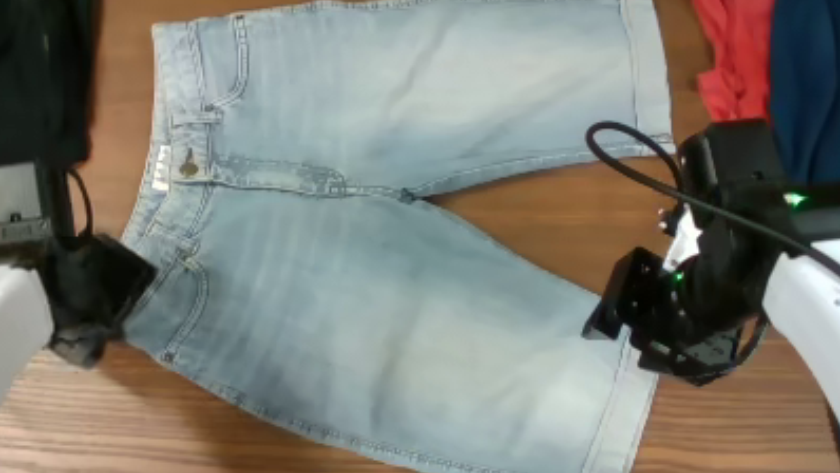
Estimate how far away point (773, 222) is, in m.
0.551
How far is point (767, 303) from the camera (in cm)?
56.5
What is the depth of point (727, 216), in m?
0.574
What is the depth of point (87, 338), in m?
0.819
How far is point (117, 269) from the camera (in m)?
0.822
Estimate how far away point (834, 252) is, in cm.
53.3
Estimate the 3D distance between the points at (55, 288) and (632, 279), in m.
0.414
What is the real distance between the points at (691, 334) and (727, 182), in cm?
12.1
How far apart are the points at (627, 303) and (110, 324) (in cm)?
42.6
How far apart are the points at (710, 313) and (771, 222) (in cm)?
13.8
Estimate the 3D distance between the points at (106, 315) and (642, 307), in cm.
43.4
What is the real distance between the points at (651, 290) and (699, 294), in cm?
6.2
